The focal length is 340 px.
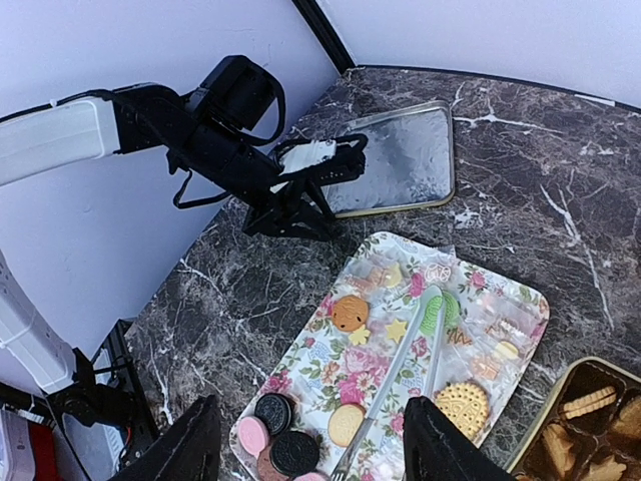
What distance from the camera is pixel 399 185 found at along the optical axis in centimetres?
41.3

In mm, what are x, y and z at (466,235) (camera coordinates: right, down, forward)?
(161, -6, 333)

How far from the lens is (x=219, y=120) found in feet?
1.014

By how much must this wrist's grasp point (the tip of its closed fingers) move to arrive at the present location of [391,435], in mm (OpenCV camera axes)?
(70, 118, 170)

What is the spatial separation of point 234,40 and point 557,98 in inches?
21.10

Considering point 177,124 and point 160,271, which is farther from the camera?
point 160,271

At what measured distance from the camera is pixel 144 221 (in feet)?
1.886

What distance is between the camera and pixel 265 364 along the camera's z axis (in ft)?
1.244

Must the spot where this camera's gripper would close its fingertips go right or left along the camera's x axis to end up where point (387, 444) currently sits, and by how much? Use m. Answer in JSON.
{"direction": "right", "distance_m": 0.066}

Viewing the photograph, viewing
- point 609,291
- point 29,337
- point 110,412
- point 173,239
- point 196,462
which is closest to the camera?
point 196,462

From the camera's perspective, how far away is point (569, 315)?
0.235m

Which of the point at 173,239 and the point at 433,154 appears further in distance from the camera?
the point at 173,239

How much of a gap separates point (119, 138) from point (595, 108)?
53.7 cm

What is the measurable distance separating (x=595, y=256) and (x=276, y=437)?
13.59 inches

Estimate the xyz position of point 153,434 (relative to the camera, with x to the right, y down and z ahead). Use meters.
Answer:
(-0.223, 0.274, 0.399)

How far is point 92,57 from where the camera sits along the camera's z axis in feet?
1.353

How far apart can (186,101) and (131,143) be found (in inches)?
2.59

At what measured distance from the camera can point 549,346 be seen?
234mm

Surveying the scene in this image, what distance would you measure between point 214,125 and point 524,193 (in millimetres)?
325

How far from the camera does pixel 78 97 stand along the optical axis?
0.240m

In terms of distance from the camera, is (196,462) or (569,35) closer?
(196,462)

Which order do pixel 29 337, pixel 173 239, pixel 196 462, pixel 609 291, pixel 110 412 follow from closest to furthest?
pixel 196 462 < pixel 609 291 < pixel 29 337 < pixel 110 412 < pixel 173 239

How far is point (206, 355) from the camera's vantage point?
43.5cm

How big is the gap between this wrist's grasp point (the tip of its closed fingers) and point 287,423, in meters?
0.252

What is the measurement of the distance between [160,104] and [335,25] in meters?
0.506

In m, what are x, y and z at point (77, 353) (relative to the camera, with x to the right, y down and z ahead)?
(-0.323, 0.155, 0.382)

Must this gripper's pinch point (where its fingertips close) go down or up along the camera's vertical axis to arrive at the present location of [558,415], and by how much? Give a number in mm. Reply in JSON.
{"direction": "down", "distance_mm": 67}
